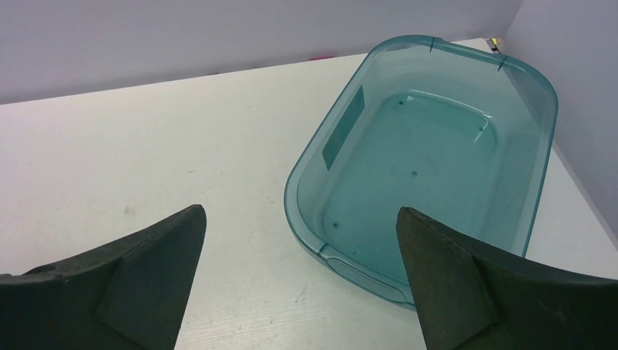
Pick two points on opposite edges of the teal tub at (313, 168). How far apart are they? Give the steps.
Physical size: about 25.5 cm
Opposite edges: (326, 116), (534, 221)
Size in the image = sqrt((534 - 326)^2 + (221 - 116)^2) = 233 px
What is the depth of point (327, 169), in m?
0.425
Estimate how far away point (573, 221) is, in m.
0.398
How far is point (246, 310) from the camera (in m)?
0.373
